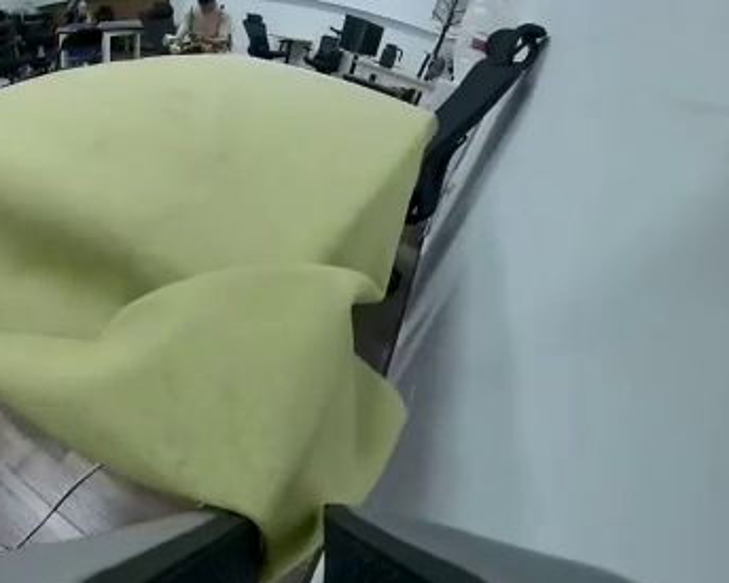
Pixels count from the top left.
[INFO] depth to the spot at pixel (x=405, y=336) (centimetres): 108
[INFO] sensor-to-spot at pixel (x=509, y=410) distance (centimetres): 33
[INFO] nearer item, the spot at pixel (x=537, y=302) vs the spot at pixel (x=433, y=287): spot at pixel (x=537, y=302)
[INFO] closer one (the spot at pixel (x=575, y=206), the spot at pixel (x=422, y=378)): spot at pixel (x=575, y=206)
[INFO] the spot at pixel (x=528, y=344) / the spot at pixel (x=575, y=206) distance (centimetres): 20
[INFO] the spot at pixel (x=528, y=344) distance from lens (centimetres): 37
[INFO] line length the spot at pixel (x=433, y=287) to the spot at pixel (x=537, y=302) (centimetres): 67
